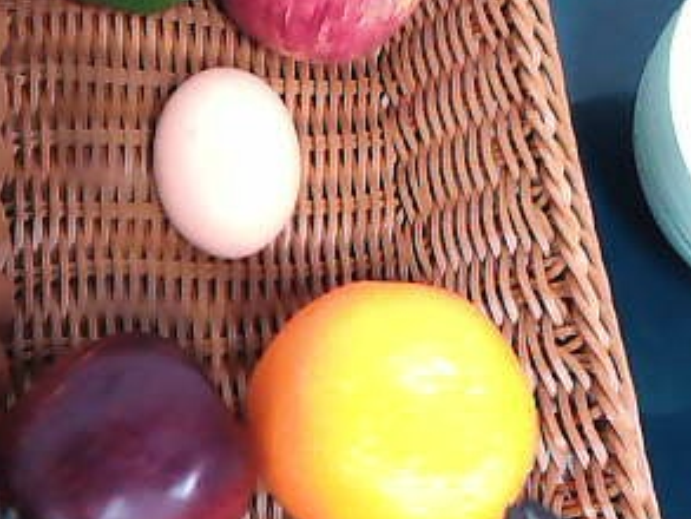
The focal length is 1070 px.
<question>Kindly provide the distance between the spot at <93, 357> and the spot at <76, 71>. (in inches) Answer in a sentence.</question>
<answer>The straight-line distance between the spot at <93, 357> and the spot at <76, 71> is 4.6 inches.</answer>
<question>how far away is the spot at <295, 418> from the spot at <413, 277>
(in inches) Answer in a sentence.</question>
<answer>A straight line from the spot at <413, 277> to the spot at <295, 418> would be 3.7 inches long.</answer>
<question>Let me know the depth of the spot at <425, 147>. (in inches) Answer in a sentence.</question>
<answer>Measured from the camera, the spot at <425, 147> is 14.1 inches away.</answer>
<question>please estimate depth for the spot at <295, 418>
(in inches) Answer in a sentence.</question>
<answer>The distance between the lens and the spot at <295, 418> is 10.6 inches.</answer>
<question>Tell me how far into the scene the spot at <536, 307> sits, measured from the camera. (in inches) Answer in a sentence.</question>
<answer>Along the camera's viewing axis, the spot at <536, 307> is 12.5 inches out.</answer>
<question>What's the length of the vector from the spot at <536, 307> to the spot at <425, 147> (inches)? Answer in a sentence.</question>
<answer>A straight line from the spot at <536, 307> to the spot at <425, 147> would be 2.8 inches long.</answer>
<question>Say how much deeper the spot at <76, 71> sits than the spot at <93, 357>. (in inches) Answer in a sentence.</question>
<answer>The difference in camera distance, the spot at <76, 71> minus the spot at <93, 357>, is 3.1 inches.</answer>
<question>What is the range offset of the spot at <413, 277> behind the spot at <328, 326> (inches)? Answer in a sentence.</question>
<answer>With the spot at <328, 326> set to zero depth, the spot at <413, 277> sits at 2.8 inches.</answer>
